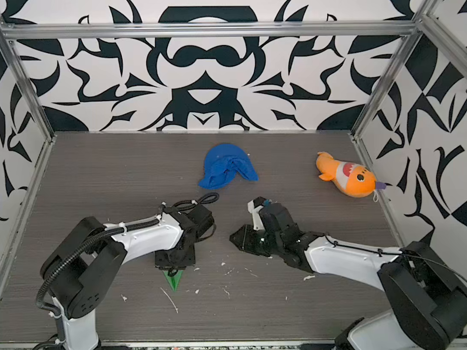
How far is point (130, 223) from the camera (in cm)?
57.3
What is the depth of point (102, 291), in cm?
51.1
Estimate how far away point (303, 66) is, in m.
1.077
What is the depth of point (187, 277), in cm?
89.0
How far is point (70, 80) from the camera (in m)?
1.106
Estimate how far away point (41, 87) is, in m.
1.128
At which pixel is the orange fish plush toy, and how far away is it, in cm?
(355, 179), 100.1 cm
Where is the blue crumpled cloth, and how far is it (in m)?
(222, 161), 1.071 m
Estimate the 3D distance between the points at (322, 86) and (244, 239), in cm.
65.8
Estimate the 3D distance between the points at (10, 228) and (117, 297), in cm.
44.9
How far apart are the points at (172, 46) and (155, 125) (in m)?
0.336
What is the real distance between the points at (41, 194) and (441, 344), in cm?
107.9
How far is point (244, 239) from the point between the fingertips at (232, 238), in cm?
10.9
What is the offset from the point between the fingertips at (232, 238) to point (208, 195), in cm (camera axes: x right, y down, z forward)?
-7.2, -13.0, -10.0
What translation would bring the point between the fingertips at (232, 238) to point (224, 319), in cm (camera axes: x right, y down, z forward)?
-3.2, 18.4, -9.2
